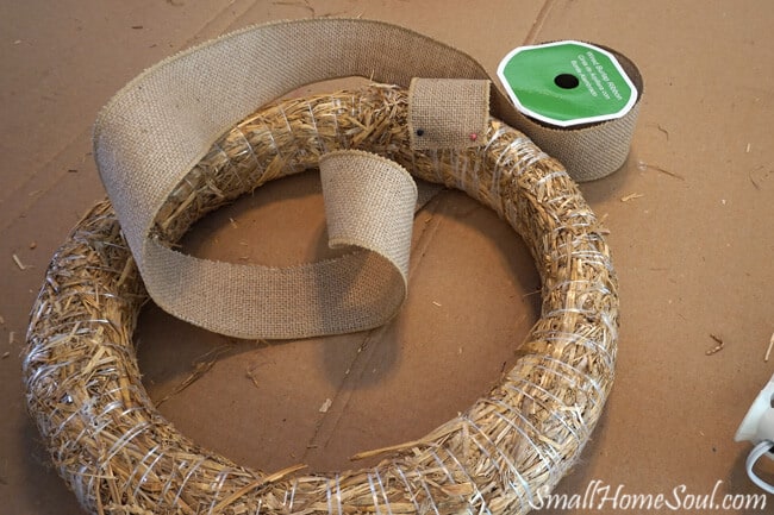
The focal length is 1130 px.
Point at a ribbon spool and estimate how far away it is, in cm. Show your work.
Pixel: (575, 102)
Edges: (519, 46), (628, 155)
Apparent size = √((628 − 519)² + (155 − 46)²) = 154 px
True size ≈ 10.1 cm
Distance from the camera = focal length × true size ÷ apparent size = 1130 × 10.1 ÷ 154 = 74.1 cm
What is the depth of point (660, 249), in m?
0.729
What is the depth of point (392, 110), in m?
0.736
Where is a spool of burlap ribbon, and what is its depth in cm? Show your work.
Pixel: (261, 76)
Edges: (113, 205), (632, 110)
Apparent size = √((632 − 113)² + (205 − 110)²) = 528 px
True size ≈ 33.2 cm
Distance from the camera = focal length × true size ÷ apparent size = 1130 × 33.2 ÷ 528 = 71.1 cm
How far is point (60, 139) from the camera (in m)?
0.839
